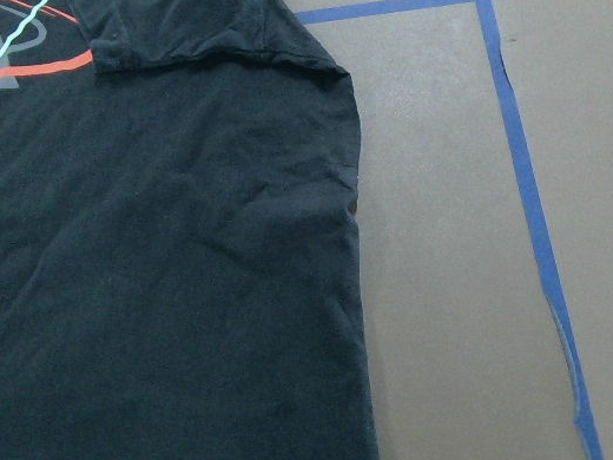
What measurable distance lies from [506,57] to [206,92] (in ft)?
0.594

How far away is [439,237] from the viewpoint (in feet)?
0.948

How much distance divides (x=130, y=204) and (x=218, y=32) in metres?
0.119

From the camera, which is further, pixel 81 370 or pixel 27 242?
pixel 27 242

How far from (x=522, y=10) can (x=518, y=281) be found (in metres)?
0.173

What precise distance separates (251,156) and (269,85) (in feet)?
0.158

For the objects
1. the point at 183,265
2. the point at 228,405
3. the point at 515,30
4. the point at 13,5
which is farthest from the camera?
the point at 13,5

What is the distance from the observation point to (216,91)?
1.089 ft

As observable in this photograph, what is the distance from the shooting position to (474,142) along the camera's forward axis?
305 mm

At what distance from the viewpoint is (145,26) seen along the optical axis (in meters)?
0.347

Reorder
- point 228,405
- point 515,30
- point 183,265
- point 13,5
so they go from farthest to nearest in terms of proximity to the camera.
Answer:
1. point 13,5
2. point 515,30
3. point 183,265
4. point 228,405

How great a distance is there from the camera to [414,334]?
27.3cm

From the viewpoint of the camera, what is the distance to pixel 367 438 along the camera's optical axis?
256 millimetres

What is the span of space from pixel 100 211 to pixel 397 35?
0.206 meters

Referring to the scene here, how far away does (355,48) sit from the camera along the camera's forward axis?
33.5cm

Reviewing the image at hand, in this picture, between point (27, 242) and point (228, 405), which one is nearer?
point (228, 405)

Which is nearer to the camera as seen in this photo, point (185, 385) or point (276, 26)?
point (185, 385)

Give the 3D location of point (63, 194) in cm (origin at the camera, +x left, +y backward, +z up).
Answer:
(14.1, -31.9, 2.1)

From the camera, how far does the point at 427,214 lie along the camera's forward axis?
29.4cm

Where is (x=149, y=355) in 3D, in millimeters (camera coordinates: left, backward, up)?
(81, -282, -64)

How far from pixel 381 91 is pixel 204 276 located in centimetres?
14.9

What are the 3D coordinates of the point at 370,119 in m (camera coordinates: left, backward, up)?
(-0.038, -0.317, 0.064)

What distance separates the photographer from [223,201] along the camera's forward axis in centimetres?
30.7
